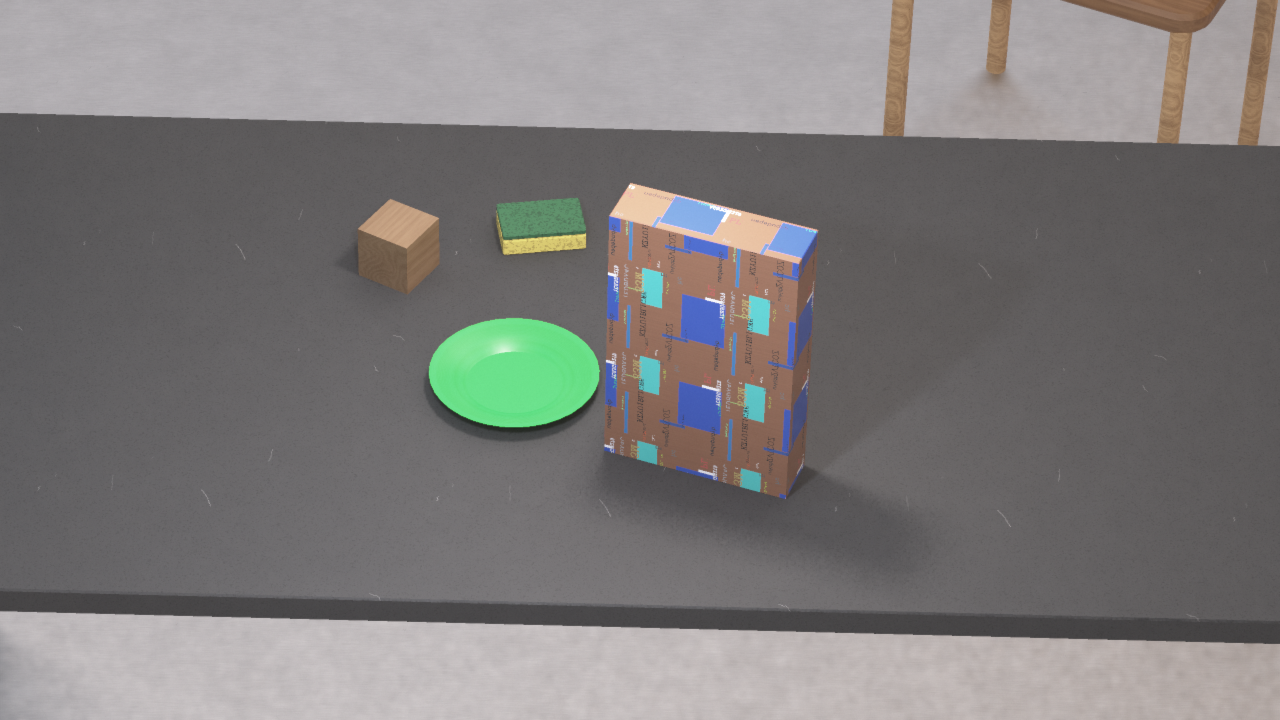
- I want the depth gap: how far behind the box at x=709, y=339 is the spot at pixel x=172, y=632 in meters?
= 1.05
- Find the depth of the plate at x=514, y=372. I need it in meters.
= 4.33
- How far is the cube at x=398, y=246 from me, looking through this camera in meters?
= 4.40
- What's farther from the viewpoint: the spot at pixel x=1098, y=493 or the spot at pixel x=1243, y=134?
= spot at pixel x=1243, y=134
- Guess how far the sponge at x=541, y=226 is from the lens. I need it in meters.
= 4.48
- Where along the depth axis is the spot at pixel x=996, y=405, counting from the camera in meters?
= 4.31
